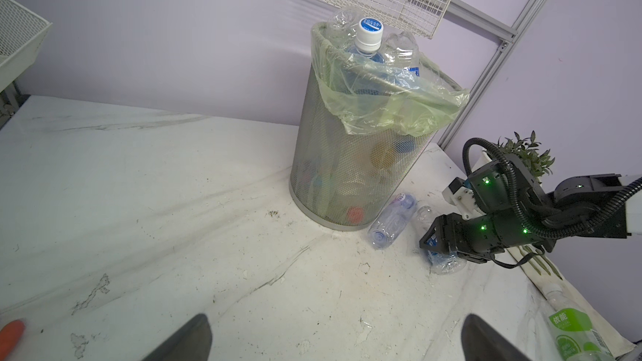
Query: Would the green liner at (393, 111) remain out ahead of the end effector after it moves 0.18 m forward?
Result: Yes
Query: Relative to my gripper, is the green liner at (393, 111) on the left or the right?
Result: From what I can see, right.
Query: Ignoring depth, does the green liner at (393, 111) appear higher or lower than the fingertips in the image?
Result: The green liner at (393, 111) is higher in the image.
